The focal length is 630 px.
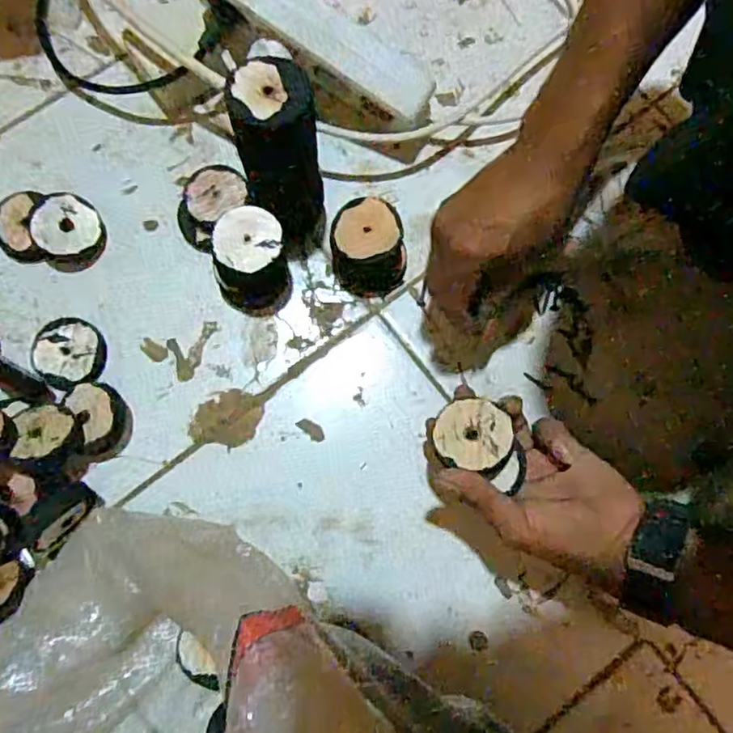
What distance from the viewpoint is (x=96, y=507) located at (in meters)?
0.441

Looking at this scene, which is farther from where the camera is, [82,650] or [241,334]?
[241,334]

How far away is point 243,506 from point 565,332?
0.274m

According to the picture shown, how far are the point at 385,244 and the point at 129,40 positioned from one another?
25.7 centimetres

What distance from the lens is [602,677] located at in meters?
0.441

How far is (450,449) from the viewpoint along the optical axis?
0.390m

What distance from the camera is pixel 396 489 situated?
1.511 ft

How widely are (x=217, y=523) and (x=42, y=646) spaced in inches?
4.93

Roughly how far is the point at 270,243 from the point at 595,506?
27.0cm

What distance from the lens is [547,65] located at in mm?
520

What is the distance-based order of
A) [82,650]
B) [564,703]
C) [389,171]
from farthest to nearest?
[389,171]
[564,703]
[82,650]

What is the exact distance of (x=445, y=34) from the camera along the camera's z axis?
536mm

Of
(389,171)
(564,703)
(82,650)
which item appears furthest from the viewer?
(389,171)

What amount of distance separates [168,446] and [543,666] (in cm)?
30.9

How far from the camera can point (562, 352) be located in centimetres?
48.1

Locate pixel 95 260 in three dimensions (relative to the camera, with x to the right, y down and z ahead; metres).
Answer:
(-0.208, -0.081, 0.481)

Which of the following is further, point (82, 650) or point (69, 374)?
point (69, 374)

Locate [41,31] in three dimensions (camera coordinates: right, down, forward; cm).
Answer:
(-26.4, -27.2, 51.0)

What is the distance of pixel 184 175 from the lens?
1.641 ft

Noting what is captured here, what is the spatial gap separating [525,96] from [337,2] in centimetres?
18.0

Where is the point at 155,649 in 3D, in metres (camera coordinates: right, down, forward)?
(-0.140, 0.188, 0.417)

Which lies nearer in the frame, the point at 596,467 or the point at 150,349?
the point at 596,467

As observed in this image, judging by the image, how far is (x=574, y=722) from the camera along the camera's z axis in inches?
16.98
